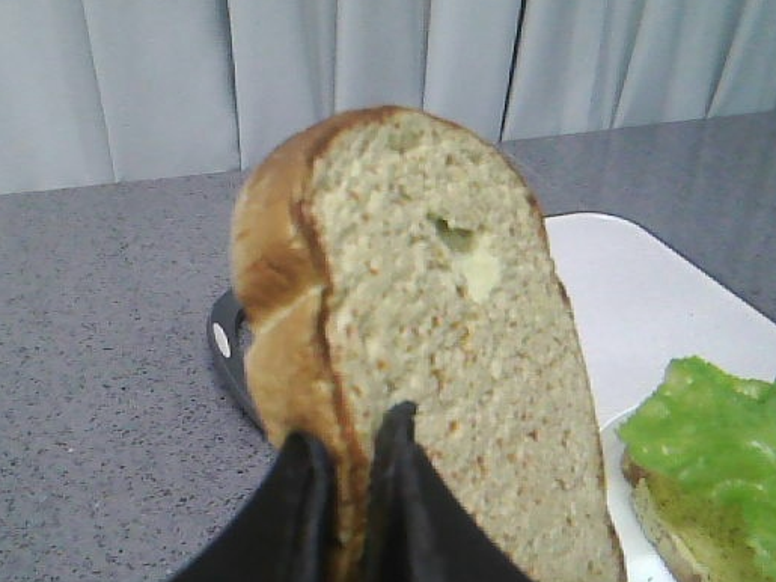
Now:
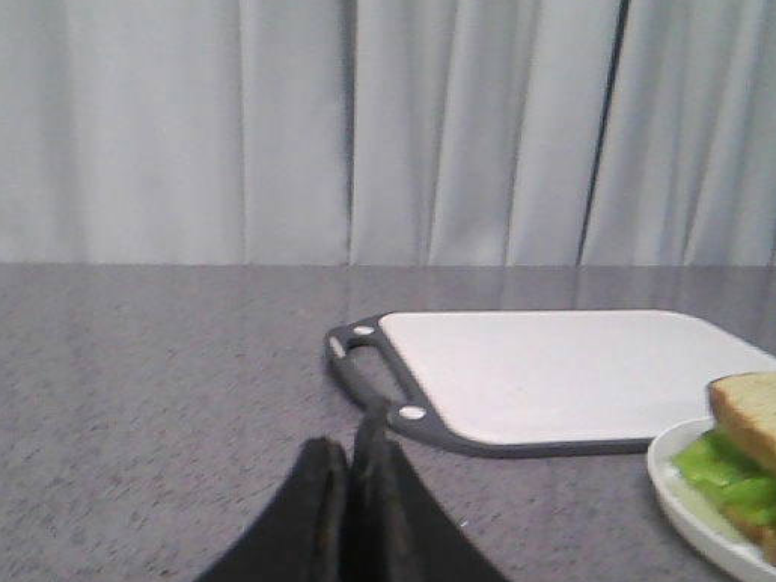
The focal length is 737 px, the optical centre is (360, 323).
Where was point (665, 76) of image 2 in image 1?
out of view
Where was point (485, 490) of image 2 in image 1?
hidden
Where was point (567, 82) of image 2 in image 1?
out of view
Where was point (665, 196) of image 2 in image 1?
[597, 50]
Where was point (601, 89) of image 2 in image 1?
out of view
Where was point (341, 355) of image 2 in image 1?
[227, 352]
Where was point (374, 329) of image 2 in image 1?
hidden
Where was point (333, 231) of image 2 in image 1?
[217, 131]
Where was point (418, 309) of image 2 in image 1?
hidden
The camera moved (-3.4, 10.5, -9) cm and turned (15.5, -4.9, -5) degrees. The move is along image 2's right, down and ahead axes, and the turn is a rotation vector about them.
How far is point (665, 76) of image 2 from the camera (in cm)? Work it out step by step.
Match in image 1: out of view, so can't triangulate
Depth ≈ 82.3 cm
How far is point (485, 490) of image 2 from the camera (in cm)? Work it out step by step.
Match in image 1: hidden, so can't triangulate
Depth ≈ 39.5 cm
